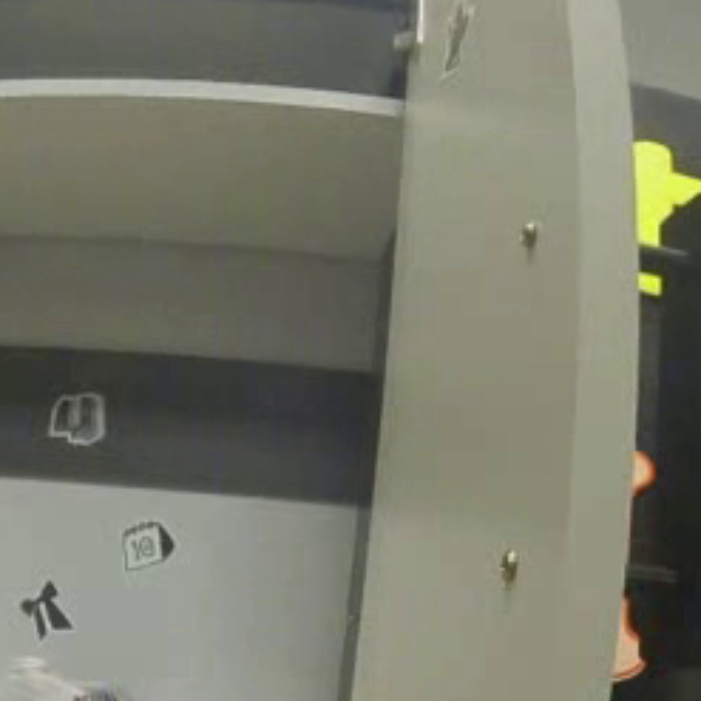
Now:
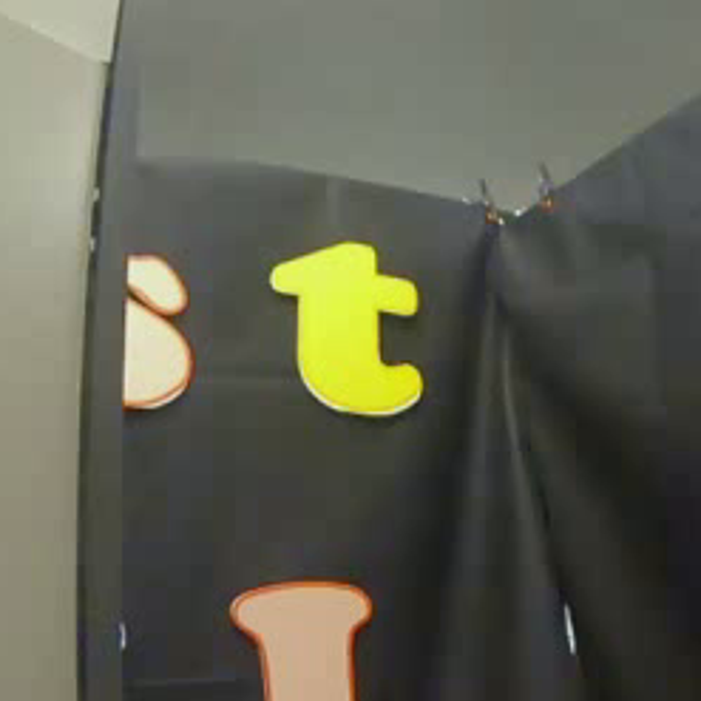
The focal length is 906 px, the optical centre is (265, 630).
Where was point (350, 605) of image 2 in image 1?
[638, 470]
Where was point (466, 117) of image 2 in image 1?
out of view
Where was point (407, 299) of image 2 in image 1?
out of view
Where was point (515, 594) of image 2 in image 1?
out of view
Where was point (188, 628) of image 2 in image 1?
hidden
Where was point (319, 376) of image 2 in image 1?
hidden
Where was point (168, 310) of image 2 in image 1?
hidden
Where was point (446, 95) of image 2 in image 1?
out of view
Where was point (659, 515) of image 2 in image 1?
out of view
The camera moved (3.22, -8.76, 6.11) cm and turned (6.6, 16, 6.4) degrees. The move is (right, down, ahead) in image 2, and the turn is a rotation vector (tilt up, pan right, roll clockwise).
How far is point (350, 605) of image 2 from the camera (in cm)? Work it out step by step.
In image 1: (638, 470)
Lens distortion: too large to triangulate
Estimated depth ≈ 105.6 cm
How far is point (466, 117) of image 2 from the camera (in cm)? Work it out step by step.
In image 1: out of view, so can't triangulate
Estimated depth ≈ 121.5 cm
